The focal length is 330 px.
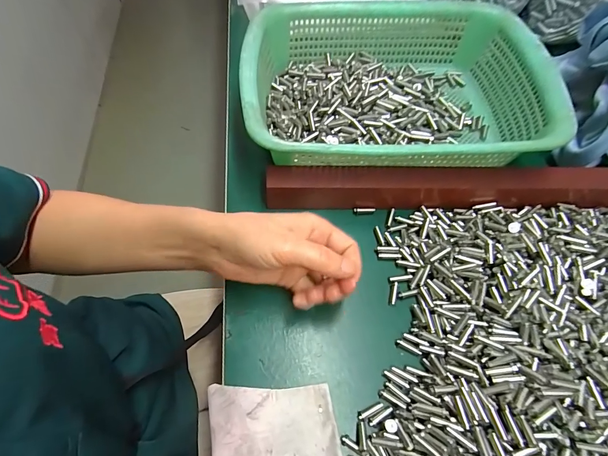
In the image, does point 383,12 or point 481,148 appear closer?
point 481,148

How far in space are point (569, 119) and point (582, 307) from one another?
16.0cm

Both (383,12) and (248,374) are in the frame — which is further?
(383,12)

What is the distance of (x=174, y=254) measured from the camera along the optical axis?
0.252 m

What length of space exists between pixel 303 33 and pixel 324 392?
38.8 centimetres

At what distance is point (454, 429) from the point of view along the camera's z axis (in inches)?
8.77

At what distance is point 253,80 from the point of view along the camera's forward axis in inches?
12.54

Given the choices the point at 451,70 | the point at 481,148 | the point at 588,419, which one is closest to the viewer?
the point at 588,419

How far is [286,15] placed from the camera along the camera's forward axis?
38.0cm

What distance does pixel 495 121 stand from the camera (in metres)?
0.381

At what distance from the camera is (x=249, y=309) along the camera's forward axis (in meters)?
0.279

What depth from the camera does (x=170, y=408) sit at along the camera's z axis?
33.5 cm

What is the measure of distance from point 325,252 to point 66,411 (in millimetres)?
182

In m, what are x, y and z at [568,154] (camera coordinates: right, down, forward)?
(0.270, -0.075, 0.353)

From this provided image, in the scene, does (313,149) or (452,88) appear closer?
(313,149)

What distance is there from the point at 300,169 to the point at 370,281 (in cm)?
12.3

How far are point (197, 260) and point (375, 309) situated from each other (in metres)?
0.158

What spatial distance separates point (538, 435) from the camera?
0.219m

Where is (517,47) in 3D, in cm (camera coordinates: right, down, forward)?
(22.3, -18.9, 36.2)

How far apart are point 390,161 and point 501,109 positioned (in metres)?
0.166

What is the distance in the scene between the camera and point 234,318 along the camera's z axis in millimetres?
274

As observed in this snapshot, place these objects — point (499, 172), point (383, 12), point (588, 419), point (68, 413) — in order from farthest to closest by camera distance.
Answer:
point (383, 12)
point (499, 172)
point (588, 419)
point (68, 413)

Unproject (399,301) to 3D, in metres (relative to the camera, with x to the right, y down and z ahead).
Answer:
(0.085, 0.066, 0.295)
